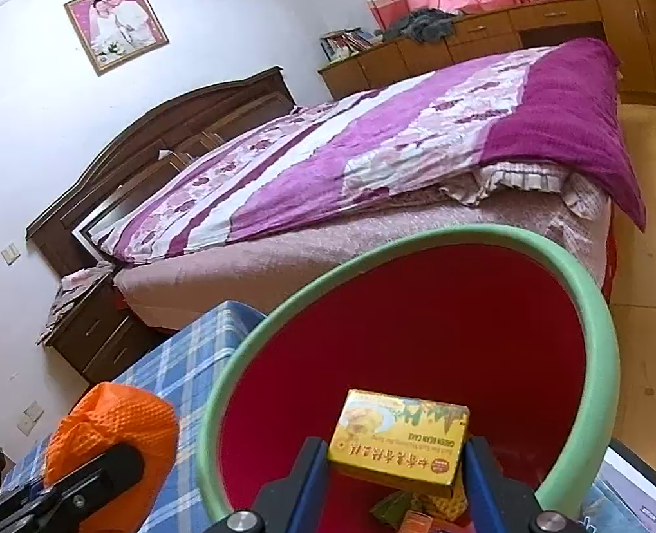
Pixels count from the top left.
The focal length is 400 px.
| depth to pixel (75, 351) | 153 centimeters. |
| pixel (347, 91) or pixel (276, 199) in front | Pixel (276, 199). |
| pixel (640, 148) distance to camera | 138 centimeters. |
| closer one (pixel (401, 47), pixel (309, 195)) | Pixel (309, 195). |
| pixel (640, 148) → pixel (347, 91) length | 242 centimeters. |
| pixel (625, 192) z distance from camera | 41 centimeters. |
